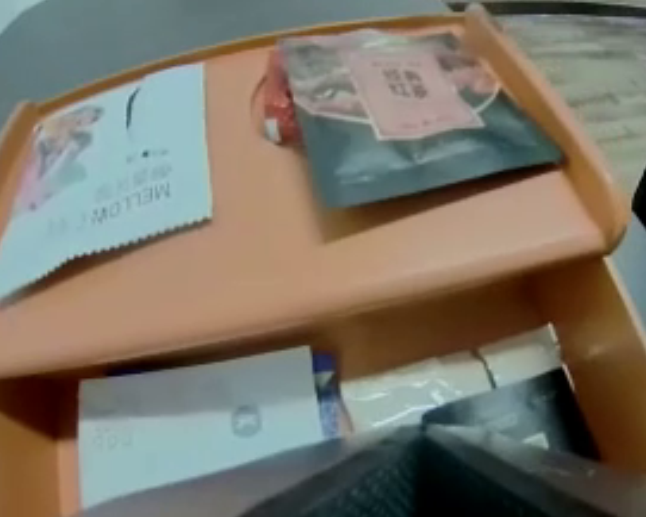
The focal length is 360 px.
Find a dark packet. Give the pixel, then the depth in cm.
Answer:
[415,127], 10.6 cm

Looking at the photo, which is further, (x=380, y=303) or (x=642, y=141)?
(x=642, y=141)

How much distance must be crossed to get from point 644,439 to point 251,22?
1.456ft

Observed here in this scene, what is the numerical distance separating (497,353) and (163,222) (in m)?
0.125

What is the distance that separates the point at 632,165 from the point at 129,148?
4.844ft

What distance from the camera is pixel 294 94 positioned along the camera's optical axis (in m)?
0.116

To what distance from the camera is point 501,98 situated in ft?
0.375

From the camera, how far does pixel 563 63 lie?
1.314m

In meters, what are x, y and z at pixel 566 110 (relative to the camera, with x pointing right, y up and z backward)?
(0.079, 0.051, -0.098)

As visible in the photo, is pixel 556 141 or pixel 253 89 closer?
pixel 556 141

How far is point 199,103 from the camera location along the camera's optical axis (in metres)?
0.140

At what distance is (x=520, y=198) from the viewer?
0.315 ft

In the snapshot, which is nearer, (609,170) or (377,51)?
(609,170)

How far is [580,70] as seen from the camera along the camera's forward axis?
50.09 inches

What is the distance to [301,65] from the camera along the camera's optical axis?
12.4 cm

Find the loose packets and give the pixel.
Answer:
[201,415]

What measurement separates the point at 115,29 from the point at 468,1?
5.904ft

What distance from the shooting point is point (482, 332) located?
132 mm

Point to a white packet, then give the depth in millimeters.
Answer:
[106,175], 122 millimeters

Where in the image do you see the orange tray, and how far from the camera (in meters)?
(261, 313), 0.095 meters

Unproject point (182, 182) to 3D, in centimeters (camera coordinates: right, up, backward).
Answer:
(-4.6, 2.4, -11.8)
